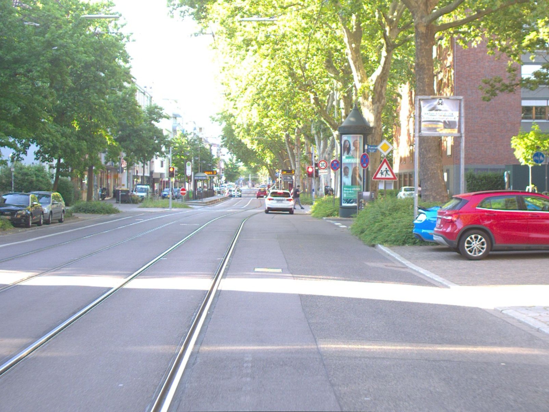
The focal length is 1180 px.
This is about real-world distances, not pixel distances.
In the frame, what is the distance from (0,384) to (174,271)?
38.5 ft

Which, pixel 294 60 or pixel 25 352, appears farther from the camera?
pixel 294 60

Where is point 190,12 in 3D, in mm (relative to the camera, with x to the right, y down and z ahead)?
(-2797, -6443, 39406)

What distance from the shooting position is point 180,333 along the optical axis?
12168mm

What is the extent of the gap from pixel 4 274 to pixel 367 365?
11063 millimetres

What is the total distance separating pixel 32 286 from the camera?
1775 centimetres

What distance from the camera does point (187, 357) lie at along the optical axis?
10.8 meters

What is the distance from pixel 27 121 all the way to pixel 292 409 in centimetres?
3904

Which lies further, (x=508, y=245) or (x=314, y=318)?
(x=508, y=245)

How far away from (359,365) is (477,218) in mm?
16008

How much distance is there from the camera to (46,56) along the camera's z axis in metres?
43.7

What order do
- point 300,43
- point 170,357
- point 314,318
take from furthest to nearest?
point 300,43 > point 314,318 > point 170,357

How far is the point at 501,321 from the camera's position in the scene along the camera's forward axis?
14.4 metres

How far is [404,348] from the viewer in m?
11.3

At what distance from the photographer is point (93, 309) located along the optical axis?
1465cm

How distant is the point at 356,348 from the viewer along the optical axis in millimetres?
11195

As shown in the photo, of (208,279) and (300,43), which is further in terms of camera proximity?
(300,43)

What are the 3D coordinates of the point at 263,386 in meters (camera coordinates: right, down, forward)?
(-0.08, 1.38, 9.07)

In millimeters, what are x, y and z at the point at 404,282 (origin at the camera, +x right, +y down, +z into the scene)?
(2225, 1290, 20138)

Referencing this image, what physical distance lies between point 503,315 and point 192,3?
85.6 ft

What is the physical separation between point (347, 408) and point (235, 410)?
790mm

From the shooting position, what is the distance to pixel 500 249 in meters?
25.8

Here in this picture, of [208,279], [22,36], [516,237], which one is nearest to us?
[208,279]
